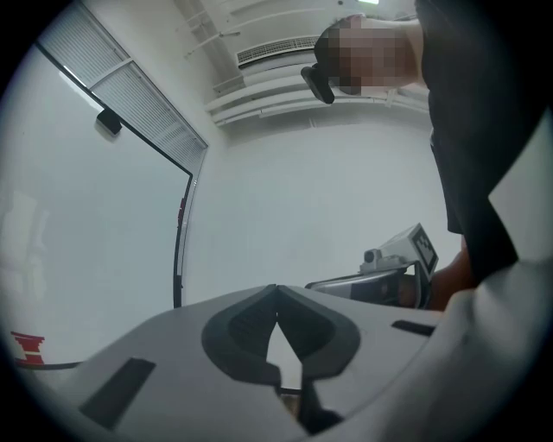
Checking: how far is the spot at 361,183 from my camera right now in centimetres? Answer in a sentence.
I'd estimate 102.4 cm.
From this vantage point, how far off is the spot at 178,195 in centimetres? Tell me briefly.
Maybe 60.6 cm.
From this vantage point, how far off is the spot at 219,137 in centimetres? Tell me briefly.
Close to 142.0 cm.
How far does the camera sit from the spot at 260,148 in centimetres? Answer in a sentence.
The spot at 260,148 sits about 142.4 cm away.
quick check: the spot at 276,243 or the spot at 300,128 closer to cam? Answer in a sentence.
The spot at 276,243 is the nearer one.
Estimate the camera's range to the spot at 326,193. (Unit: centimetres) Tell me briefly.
107.4 cm.
